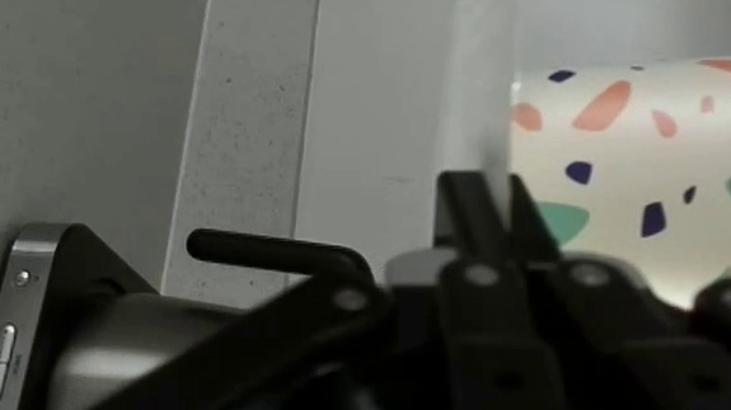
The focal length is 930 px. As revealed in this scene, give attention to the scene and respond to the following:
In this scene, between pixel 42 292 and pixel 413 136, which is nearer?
pixel 42 292

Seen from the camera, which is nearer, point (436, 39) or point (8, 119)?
point (8, 119)

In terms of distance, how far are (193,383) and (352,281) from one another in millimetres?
28

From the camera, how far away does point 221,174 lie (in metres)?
0.795

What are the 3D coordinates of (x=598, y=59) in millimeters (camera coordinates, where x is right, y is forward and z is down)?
(199, 809, -127)

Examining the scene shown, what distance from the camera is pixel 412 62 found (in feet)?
2.706

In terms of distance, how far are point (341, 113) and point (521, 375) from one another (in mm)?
724

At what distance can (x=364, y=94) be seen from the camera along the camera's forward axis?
82.0 centimetres

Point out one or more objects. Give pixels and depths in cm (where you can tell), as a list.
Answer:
- cup [721, 175]
- sheet [490, 0]: 17.5 cm

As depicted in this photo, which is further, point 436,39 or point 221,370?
point 436,39

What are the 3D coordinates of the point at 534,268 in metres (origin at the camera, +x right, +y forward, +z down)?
(0.024, 0.134, 0.009)

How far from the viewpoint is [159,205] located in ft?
2.472

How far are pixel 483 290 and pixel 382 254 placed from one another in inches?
25.47

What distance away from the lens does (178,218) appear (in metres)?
0.785

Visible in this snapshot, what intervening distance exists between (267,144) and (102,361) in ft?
1.094

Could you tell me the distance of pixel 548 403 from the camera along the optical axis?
0.316ft

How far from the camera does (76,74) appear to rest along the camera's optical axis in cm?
59.0

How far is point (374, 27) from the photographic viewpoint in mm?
840
